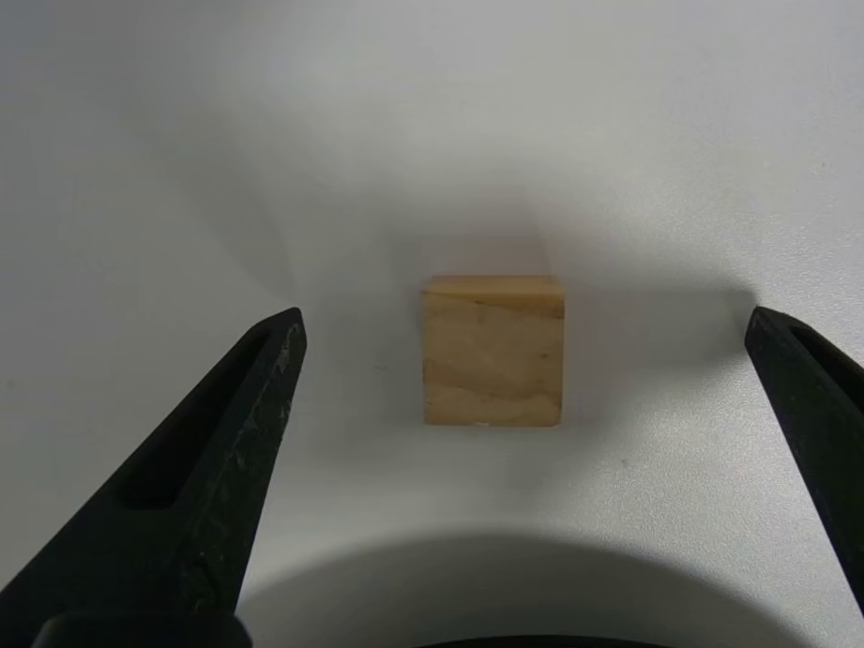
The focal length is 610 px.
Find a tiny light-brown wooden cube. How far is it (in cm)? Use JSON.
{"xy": [492, 352], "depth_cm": 10.6}
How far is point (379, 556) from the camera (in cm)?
14.8
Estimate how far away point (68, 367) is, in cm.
14.4
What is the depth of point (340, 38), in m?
0.12
